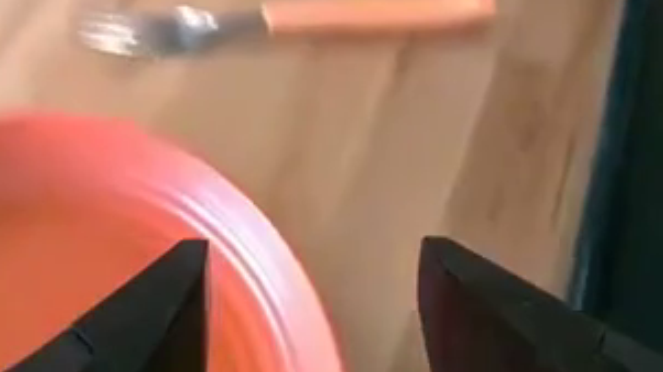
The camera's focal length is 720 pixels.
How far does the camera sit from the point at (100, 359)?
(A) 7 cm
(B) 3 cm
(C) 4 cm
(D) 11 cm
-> (A) 7 cm
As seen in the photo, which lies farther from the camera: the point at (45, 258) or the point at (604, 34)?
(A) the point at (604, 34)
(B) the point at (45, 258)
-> (A) the point at (604, 34)
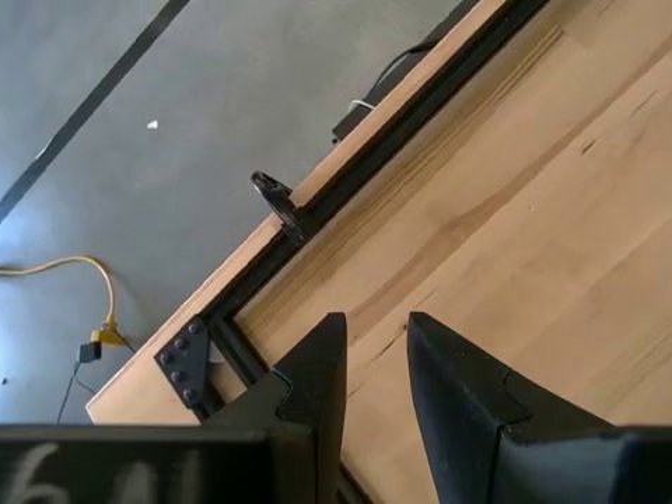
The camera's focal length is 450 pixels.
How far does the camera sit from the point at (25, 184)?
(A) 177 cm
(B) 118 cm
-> (A) 177 cm
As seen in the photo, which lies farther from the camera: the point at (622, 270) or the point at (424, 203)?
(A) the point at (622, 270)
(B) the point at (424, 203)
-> (B) the point at (424, 203)
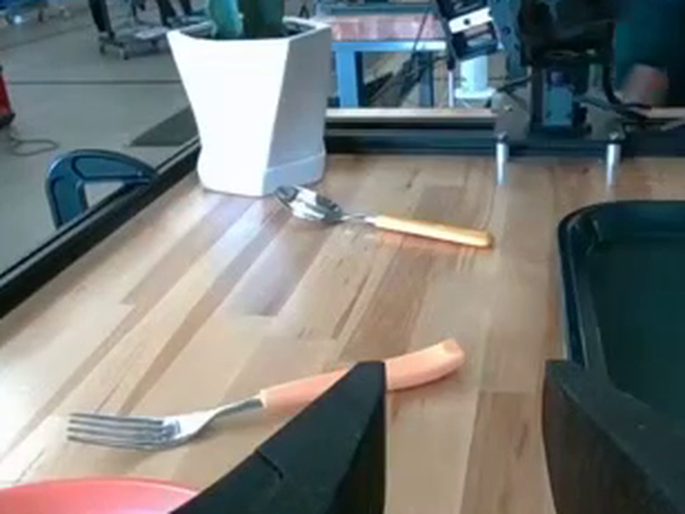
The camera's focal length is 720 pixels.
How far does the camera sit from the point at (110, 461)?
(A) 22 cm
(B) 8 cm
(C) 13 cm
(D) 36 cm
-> (D) 36 cm
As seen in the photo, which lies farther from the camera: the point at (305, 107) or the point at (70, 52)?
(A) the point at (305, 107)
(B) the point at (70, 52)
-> (B) the point at (70, 52)
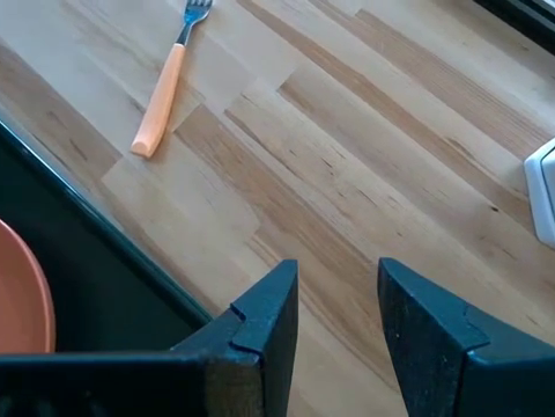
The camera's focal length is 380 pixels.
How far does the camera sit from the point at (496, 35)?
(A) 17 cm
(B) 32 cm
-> (B) 32 cm
